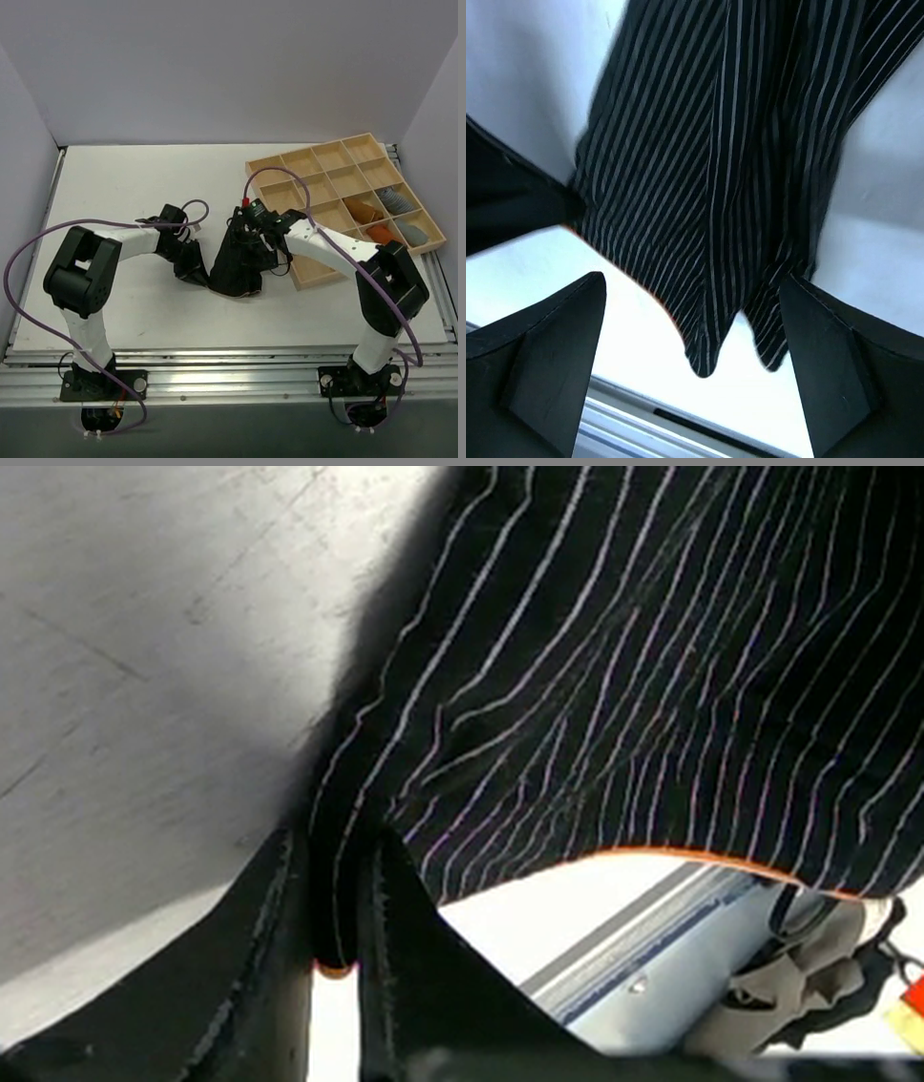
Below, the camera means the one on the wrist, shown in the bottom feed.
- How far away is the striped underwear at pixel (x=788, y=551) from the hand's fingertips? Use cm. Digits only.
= 8.0
